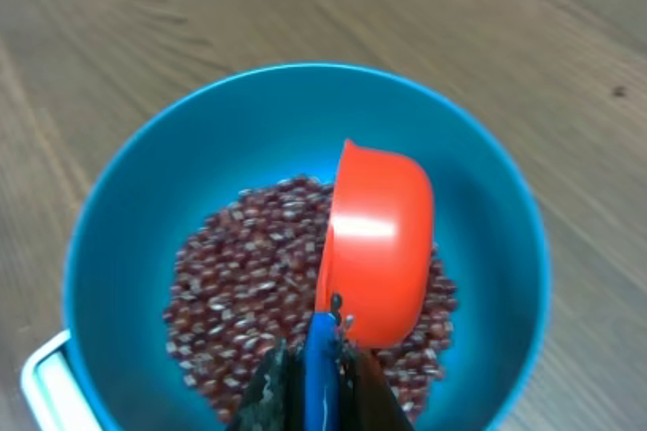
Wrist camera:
[request] Going 28 cm along the direction the fingers point: short of the light blue bowl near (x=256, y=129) still?
[A] No [B] Yes
[reply] A
[request] Along the tool's pointing axis, how far past the tip is the orange scoop?
[A] 4.5 cm [B] 2.3 cm
[reply] A
[request] If the gripper were to line up with the light blue bowl, would it shift left or right?
[A] left [B] right
[reply] A
[request] Is the orange scoop to the gripper's left or to its right?
[A] right [B] left
[reply] A
